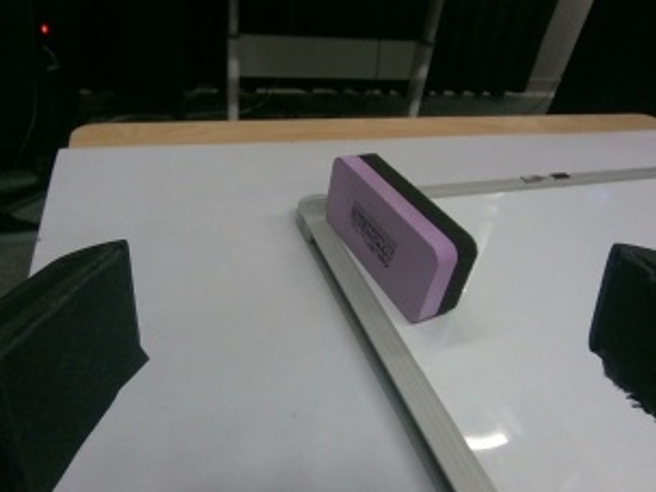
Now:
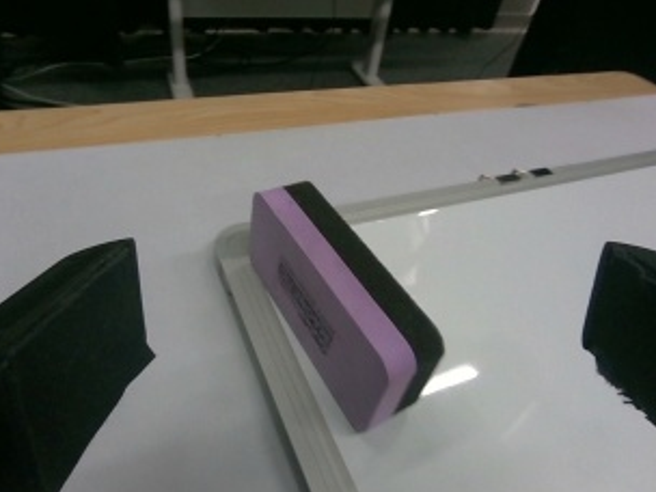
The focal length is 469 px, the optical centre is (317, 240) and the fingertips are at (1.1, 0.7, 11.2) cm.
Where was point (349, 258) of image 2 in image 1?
[407, 195]
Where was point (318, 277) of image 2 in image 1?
[385, 205]
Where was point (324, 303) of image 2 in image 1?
[389, 224]
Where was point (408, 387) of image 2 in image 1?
[451, 280]
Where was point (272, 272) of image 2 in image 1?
[345, 218]
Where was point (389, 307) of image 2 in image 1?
[437, 223]
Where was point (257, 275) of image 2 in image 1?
[331, 226]
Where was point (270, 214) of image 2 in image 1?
[348, 170]
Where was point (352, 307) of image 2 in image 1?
[411, 221]
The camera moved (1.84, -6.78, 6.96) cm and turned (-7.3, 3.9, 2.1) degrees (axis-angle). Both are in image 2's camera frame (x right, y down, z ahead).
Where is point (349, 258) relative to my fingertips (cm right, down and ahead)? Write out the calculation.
In image 1: (407, 195)
Lens distortion: small
Corrected for the turn = (407, 195) rotated by (7.3, -3.9, -2.1) degrees = (373, 132)
Parallax in y = 132 - 258 = -126 px
Pixels from centre = 132 - 240 = -108 px
Depth = (focal length * move down - pixels from centre * move ahead) / parallax = (469 * (-6.78) - (-108) * 6.96) / (-126) = (-3179.82 - (-751.68)) / (-126) = -2428.14 / (-126) = 19.3 cm
Right of the camera = (x - centre x) * depth / focal length = (349 - 317) * 19.3 / 469 = 1.3 cm
Down from the camera = (y - centre y) * depth / focal length = (258 - 240) * 19.3 / 469 = 0.7 cm
From the fingertips = (right, down, depth) - fingertips = (1.3, 0.7, 19.3) - (1.1, 0.7, 11.2) = (0.2, 0.0, 8.1) cm
If I closed now, would that point be between the fingertips? no
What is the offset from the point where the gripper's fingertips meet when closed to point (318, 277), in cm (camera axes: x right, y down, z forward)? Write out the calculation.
In image 1: (385, 205)
Lens distortion: small
Corrected for the turn = (385, 205) rotated by (7.3, -3.9, -2.1) degrees = (351, 143)
Parallax in y = 143 - 277 = -134 px
Pixels from centre = 143 - 240 = -97 px
Depth = (focal length * move down - pixels from centre * move ahead) / parallax = (469 * (-6.78) - (-97) * 6.96) / (-134) = (-3179.82 - (-675.12)) / (-134) = -2504.7 / (-134) = 18.7 cm
Right of the camera = (x - centre x) * depth / focal length = (318 - 317) * 18.7 / 469 = 0.0 cm
Down from the camera = (y - centre y) * depth / focal length = (277 - 240) * 18.7 / 469 = 1.5 cm
From the fingertips = (right, down, depth) - fingertips = (0.0, 1.5, 18.7) - (1.1, 0.7, 11.2) = (-1.1, 0.8, 7.5) cm
If I closed now, would that point be between the fingertips? no
